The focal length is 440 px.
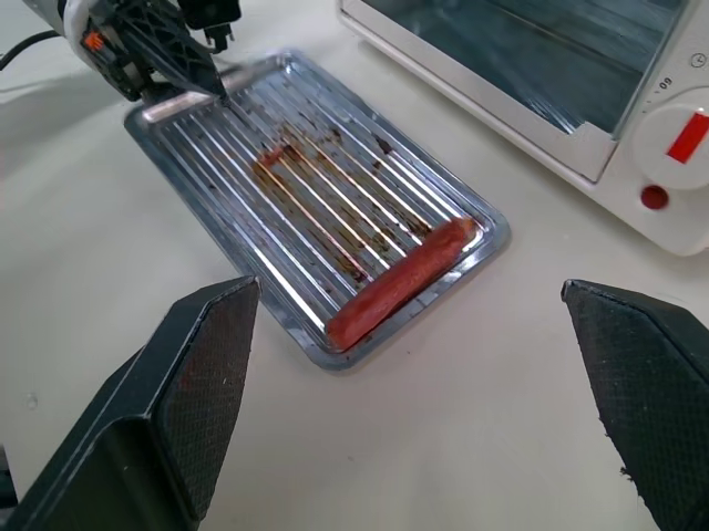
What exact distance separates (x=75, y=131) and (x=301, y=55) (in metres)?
0.194

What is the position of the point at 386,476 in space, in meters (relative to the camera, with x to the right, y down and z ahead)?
(0.016, 0.089, 0.184)

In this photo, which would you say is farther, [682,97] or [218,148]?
[218,148]

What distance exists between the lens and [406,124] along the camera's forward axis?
324 mm

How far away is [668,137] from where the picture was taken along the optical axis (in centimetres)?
18.1

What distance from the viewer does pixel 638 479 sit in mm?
73

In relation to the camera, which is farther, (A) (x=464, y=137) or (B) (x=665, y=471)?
(A) (x=464, y=137)

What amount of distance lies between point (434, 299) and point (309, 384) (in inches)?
3.17

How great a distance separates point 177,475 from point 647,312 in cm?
8.1

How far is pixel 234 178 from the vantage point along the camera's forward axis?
0.295 meters

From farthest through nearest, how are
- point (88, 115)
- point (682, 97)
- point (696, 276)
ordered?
point (88, 115)
point (696, 276)
point (682, 97)

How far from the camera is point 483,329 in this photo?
22.4 cm

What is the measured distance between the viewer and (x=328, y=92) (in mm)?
354

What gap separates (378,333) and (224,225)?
0.120m

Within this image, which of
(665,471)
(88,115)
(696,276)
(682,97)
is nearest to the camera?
(665,471)

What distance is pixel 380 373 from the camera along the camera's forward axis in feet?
0.694

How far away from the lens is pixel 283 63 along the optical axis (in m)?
0.380

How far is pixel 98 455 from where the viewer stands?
0.054 m

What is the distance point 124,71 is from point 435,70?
0.216 meters

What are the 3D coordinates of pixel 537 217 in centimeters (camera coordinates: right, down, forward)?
(11.5, -2.9, 26.5)

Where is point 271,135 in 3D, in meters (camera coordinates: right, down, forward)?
(-0.057, -0.096, 0.322)

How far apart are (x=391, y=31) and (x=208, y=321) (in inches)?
12.42

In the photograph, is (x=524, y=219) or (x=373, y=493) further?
(x=524, y=219)
